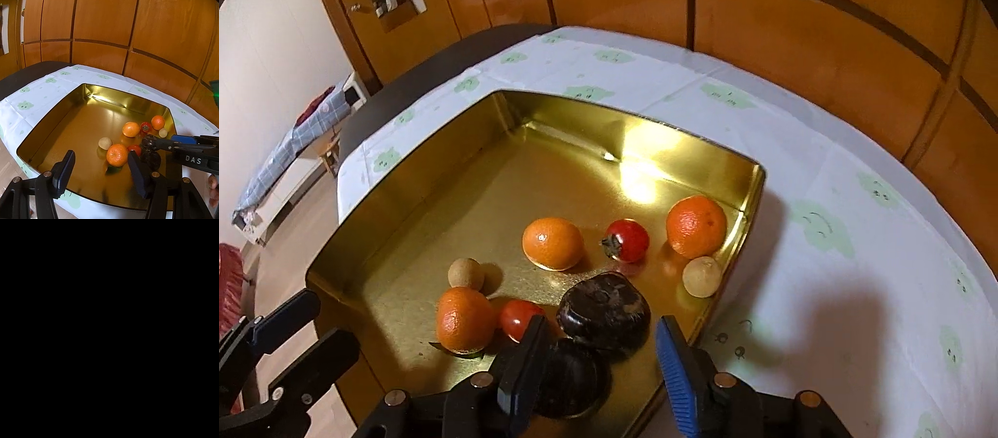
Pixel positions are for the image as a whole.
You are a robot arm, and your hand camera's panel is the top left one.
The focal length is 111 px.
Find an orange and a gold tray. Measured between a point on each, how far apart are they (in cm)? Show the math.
Orange: pixel (117, 154), depth ~ 18.0 cm
Gold tray: pixel (58, 121), depth ~ 25.3 cm
Gap across the image ~ 14.1 cm
Depth gap = 25.3 - 18.0 = 7.3 cm
Straight-line distance = sqrt(gap across the image**2 + depth gap**2) = sqrt(14.1**2 + 7.3**2) = 15.9 cm
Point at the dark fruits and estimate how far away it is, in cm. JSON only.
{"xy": [151, 157], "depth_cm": 18.7}
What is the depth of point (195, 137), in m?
0.148
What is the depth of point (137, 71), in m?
0.502
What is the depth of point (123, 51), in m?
0.474
